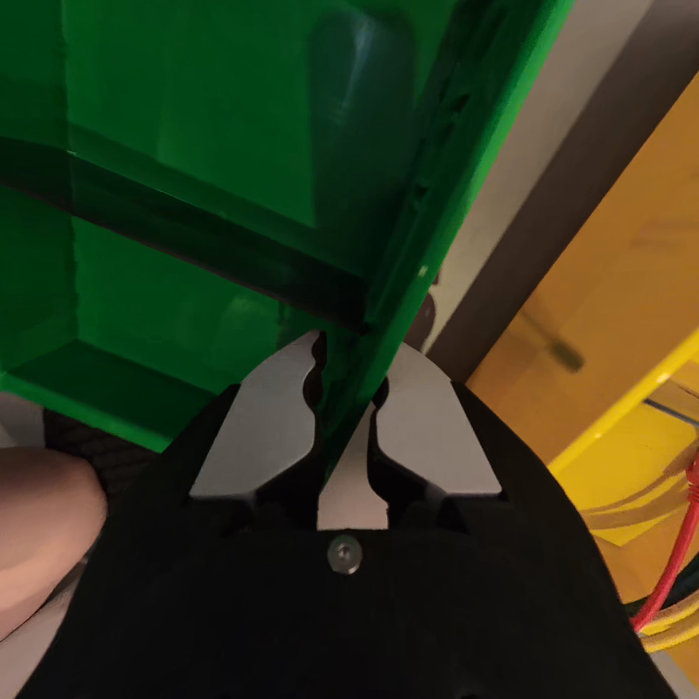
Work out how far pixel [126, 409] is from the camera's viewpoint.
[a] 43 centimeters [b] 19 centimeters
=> b
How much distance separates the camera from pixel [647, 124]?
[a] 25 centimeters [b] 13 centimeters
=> b
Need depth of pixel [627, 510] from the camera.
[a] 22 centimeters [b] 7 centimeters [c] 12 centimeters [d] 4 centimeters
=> a
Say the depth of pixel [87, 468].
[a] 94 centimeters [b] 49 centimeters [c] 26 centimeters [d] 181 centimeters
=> c
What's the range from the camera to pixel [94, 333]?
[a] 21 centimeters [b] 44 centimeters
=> a
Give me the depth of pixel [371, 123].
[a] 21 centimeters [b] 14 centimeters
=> b
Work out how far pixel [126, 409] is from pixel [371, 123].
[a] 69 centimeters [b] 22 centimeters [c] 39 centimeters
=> b
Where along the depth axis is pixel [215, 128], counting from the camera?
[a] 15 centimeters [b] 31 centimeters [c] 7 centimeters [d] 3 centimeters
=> a
